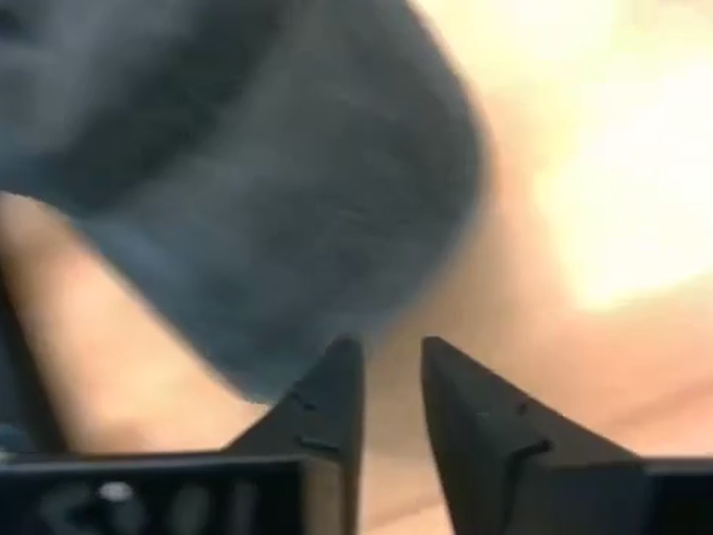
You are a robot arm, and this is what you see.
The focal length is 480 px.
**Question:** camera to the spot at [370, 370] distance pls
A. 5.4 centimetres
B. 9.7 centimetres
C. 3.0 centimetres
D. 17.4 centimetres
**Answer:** D.

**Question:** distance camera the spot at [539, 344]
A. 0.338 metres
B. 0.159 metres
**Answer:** B.

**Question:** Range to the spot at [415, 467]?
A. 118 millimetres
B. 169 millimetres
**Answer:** B.

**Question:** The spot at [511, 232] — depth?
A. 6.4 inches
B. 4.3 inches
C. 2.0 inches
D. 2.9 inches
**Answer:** A.

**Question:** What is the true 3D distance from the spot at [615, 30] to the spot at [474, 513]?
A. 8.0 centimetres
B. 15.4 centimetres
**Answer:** B.

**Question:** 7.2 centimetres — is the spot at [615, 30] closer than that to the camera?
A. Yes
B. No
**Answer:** B.

